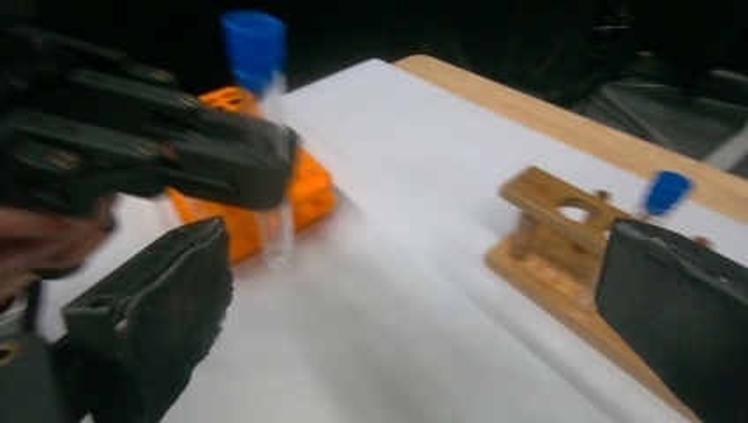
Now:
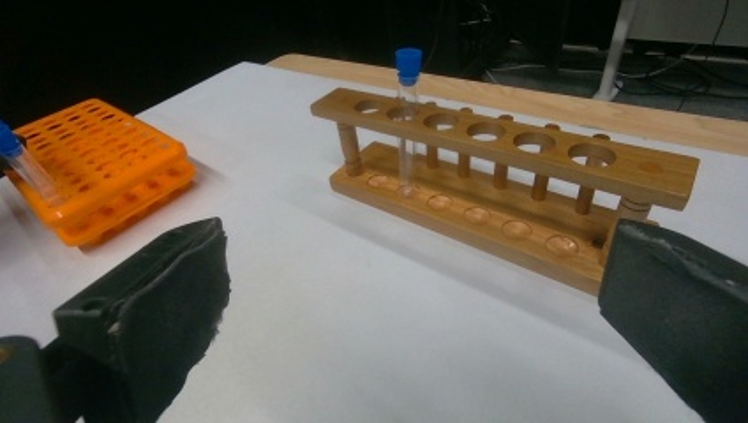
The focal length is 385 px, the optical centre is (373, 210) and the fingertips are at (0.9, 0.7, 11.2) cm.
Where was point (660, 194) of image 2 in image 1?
out of view
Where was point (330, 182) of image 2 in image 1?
[486, 257]
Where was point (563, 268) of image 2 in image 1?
out of view
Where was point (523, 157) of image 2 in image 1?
out of view
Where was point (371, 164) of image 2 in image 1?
[538, 250]
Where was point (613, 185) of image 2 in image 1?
out of view
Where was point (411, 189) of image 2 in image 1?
[590, 300]
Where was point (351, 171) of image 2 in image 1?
[516, 255]
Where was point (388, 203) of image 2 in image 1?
[558, 310]
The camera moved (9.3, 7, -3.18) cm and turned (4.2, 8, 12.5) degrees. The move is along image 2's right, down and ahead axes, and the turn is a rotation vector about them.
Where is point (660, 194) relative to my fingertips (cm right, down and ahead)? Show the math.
Match in image 1: out of view, so can't triangulate
Estimated depth ≈ 17.6 cm
Right of the camera ≈ 13.3 cm
Down from the camera ≈ -0.8 cm
From the fingertips = (right, down, depth) − fingertips = (13.3, -0.8, 17.6) − (0.9, 0.7, 11.2) = (12.4, -1.5, 6.4) cm
Between the fingers? no
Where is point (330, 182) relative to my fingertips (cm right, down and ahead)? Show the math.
Match in image 1: (486, 257)
Lens distortion: small
With the camera's turn undone = (486, 257) rotated by (-4.2, -8, -12.5) degrees = (441, 264)
Disparity in x = 441 − 330 = 111 px
Pixels from centre = 441 − 373 = 68 px
Depth = (focal length × move right − pixels from centre × move ahead) ÷ disparity = (385 × 9.3 − 68 × (-3.18)) ÷ 111 = (3580.5 − (-216.24)) ÷ 111 = 3796.74 ÷ 111 = 34.2 cm
Right of the camera = (x − centre x) × depth ÷ focal length = (330 − 373) × 34.2 ÷ 385 = -3.8 cm
Down from the camera = (y − centre y) × depth ÷ focal length = (182 − 210) × 34.2 ÷ 385 = -2.5 cm
From the fingertips = (right, down, depth) − fingertips = (-3.8, -2.5, 34.2) − (0.9, 0.7, 11.2) = (-4.7, -3.2, 23.0) cm
Between the fingers? no
